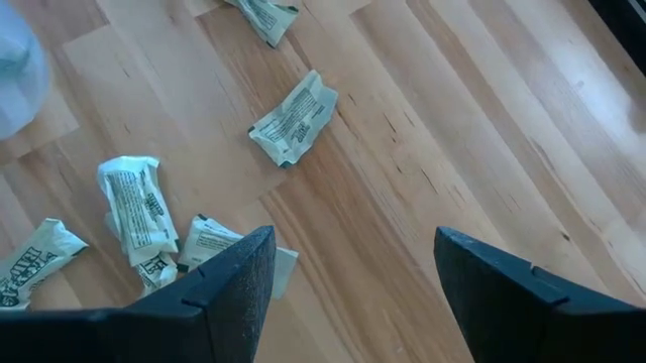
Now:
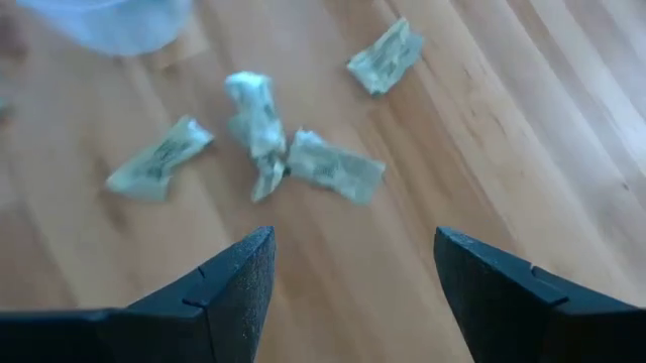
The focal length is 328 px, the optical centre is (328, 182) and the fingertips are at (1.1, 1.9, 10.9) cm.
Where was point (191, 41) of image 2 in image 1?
[56, 119]
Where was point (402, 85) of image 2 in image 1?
[316, 149]
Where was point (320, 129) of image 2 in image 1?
[220, 214]
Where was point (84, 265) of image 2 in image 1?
out of view
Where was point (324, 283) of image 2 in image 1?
out of view
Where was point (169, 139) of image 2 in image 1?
[29, 248]
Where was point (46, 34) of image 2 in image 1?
out of view
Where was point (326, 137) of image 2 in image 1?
[228, 223]
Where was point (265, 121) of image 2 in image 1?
[148, 217]
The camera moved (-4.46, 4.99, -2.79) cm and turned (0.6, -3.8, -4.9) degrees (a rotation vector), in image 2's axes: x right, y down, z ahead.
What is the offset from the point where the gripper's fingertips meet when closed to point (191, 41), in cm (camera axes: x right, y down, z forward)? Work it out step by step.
In image 1: (56, 119)
Lens distortion: small
With the camera's turn undone = (56, 119) rotated by (-0.6, 3.8, 4.9) degrees = (97, 105)
Disparity in x = 97 - 191 = -94 px
Pixels from centre = 97 - 328 = -231 px
Depth = (focal length × move right - pixels from centre × move ahead) / disparity = (328 × (-4.46) - (-231) × (-2.79)) / (-94) = (-1462.88 - 644.49) / (-94) = -2107.37 / (-94) = 22.4 cm
Right of the camera = (x - centre x) × depth / focal length = (191 - 328) × 22.4 / 328 = -9.4 cm
Down from the camera = (y - centre y) × depth / focal length = (41 - 182) × 22.4 / 328 = -9.6 cm
Offset = (right, down, depth) - fingertips = (-9.4, -9.6, 22.4) - (1.1, 1.9, 10.9) = (-10.5, -11.5, 11.5) cm
Between the fingers? no
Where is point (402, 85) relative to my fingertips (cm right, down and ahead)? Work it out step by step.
In image 1: (316, 149)
Lens distortion: small
With the camera's turn undone = (316, 149) rotated by (-0.6, 3.8, 4.9) degrees = (340, 152)
Disparity in y = 152 - 85 = 67 px
Pixels from centre = 152 - 182 = -30 px
Depth = (focal length × move down - pixels from centre × move ahead) / disparity = (328 × 4.99 - (-30) × (-2.79)) / 67 = (1636.72 - 83.7) / 67 = 1553.02 / 67 = 23.2 cm
Right of the camera = (x - centre x) × depth / focal length = (402 - 328) × 23.2 / 328 = 5.2 cm
Down from the camera = (y - centre y) × depth / focal length = (85 - 182) × 23.2 / 328 = -6.9 cm
Offset = (right, down, depth) - fingertips = (5.2, -6.9, 23.2) - (1.1, 1.9, 10.9) = (4.1, -8.8, 12.3) cm
Between the fingers? no
